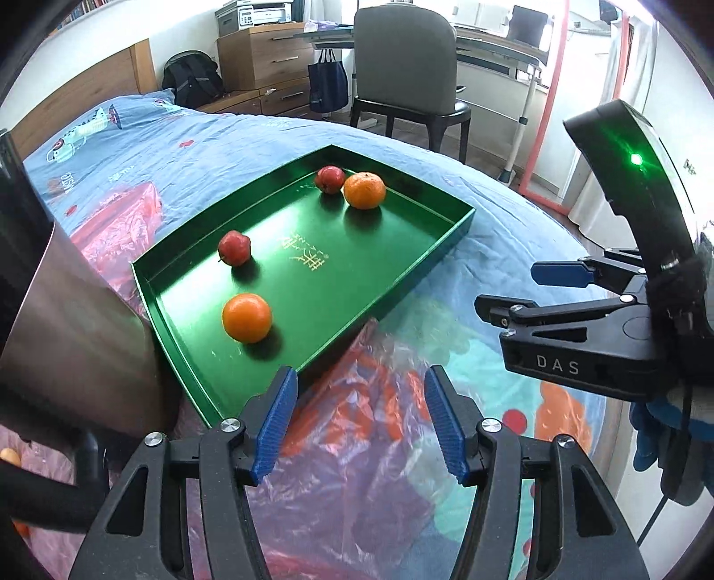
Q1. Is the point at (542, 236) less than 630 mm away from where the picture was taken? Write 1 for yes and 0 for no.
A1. 1

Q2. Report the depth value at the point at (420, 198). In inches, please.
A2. 11.5

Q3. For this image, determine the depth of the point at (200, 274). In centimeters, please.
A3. 24.3

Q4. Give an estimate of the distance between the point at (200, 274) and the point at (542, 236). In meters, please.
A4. 0.382

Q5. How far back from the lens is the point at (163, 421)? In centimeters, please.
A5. 15.3

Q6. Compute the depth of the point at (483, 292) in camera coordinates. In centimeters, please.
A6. 22.6

